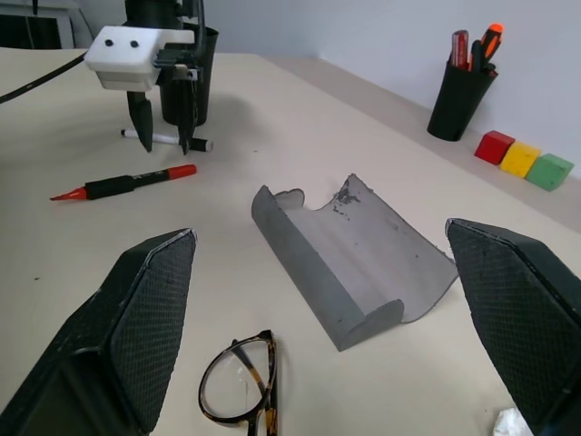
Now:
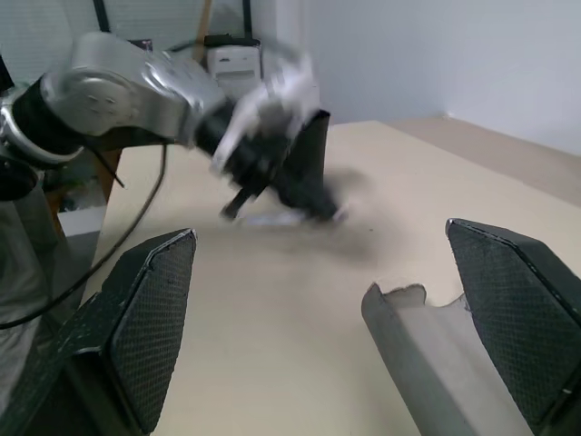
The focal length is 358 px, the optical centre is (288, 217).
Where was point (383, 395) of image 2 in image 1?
[273, 271]
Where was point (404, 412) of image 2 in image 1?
[289, 281]
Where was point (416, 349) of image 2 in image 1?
[299, 231]
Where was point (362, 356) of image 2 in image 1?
[254, 246]
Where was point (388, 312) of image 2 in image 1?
[276, 207]
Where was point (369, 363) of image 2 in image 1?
[260, 251]
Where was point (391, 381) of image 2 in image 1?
[279, 261]
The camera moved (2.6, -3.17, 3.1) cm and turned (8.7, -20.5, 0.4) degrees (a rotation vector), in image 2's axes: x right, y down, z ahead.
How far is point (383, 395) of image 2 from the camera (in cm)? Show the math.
In image 1: (273, 271)
Lens distortion: small
Corrected for the turn = (273, 271) rotated by (-8.7, 20.5, -0.4) degrees = (408, 333)
Disparity in y = 333 − 395 = -62 px
Pixels from centre = 333 − 217 = 116 px
Depth = (focal length × move down − pixels from centre × move ahead) ÷ disparity = (358 × (-3.17) − 116 × 3.1) ÷ (-62) = (-1134.86 − 359.6) ÷ (-62) = -1494.46 ÷ (-62) = 24.1 cm
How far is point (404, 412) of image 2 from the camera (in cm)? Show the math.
In image 1: (289, 281)
Lens distortion: small
Corrected for the turn = (289, 281) rotated by (-8.7, 20.5, -0.4) degrees = (427, 346)
Disparity in y = 346 − 412 = -66 px
Pixels from centre = 346 − 217 = 129 px
Depth = (focal length × move down − pixels from centre × move ahead) ÷ disparity = (358 × (-3.17) − 129 × 3.1) ÷ (-66) = (-1134.86 − 399.9) ÷ (-66) = -1534.76 ÷ (-66) = 23.3 cm
